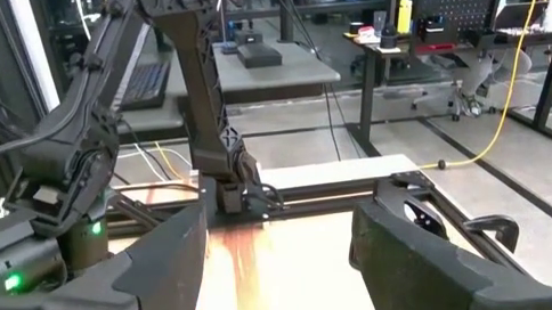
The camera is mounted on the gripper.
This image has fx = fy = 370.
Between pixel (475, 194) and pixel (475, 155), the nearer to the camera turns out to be pixel (475, 194).
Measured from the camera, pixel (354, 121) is 3.2 meters away.
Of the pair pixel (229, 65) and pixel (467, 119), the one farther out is pixel (467, 119).
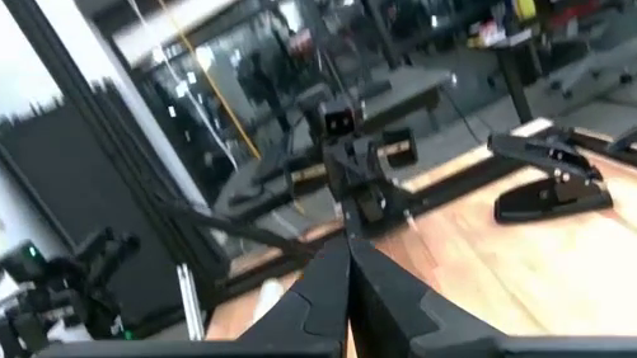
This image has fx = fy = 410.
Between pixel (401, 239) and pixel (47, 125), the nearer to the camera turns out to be pixel (401, 239).
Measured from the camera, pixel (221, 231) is 0.8 meters away.
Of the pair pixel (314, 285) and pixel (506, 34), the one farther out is pixel (506, 34).
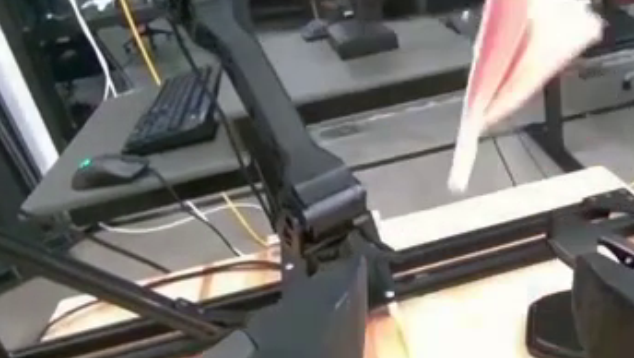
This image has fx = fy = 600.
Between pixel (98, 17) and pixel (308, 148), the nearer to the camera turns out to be pixel (308, 148).
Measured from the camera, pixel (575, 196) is 0.8 meters away.
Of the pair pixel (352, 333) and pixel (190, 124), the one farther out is pixel (190, 124).
